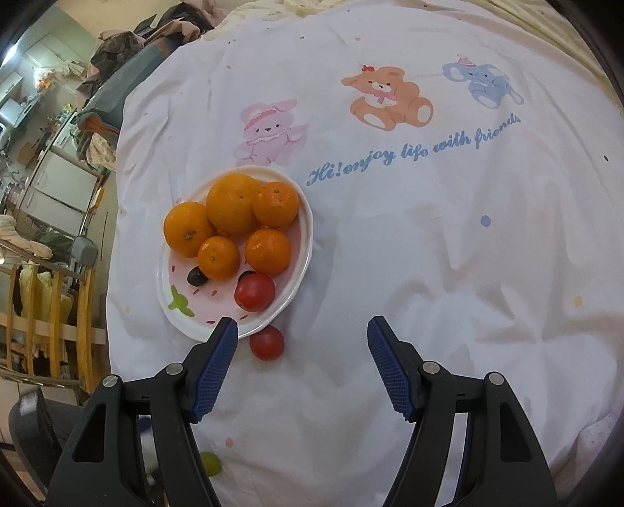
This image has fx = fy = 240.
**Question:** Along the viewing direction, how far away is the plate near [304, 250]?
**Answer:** 0.208 metres

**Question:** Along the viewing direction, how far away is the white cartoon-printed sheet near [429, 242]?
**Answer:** 0.180 metres

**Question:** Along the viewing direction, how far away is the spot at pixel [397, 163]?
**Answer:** 0.210 metres

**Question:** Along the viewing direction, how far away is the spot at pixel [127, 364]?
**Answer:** 0.239 metres

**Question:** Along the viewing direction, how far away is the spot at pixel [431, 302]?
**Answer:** 0.169 metres

